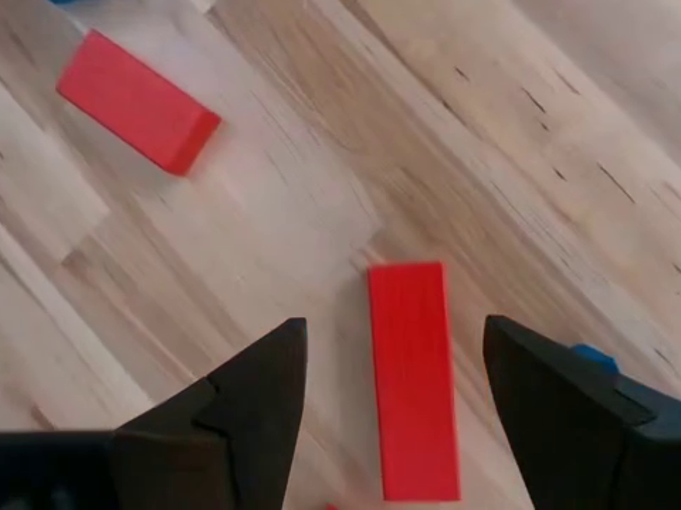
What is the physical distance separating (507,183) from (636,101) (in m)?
0.056

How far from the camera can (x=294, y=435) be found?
0.305 ft

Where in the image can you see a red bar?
(409,374)

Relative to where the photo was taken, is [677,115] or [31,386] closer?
[677,115]

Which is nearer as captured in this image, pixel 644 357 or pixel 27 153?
pixel 644 357

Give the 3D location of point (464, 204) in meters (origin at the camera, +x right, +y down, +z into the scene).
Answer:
(0.049, -0.020, 0.179)

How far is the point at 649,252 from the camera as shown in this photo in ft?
0.550

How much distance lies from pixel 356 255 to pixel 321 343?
0.039 m

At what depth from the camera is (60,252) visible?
0.207m

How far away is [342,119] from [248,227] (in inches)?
2.30

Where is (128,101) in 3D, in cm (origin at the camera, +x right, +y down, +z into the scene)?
(-8.4, -6.1, 18.6)

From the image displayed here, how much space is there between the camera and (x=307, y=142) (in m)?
0.188

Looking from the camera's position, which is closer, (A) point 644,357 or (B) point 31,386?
(A) point 644,357

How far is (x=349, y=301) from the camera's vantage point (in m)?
0.186

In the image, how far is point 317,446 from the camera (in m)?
0.189

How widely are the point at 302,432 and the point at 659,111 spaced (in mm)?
187

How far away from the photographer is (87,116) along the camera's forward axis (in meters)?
0.205

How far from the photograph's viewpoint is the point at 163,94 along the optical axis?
18.4 centimetres
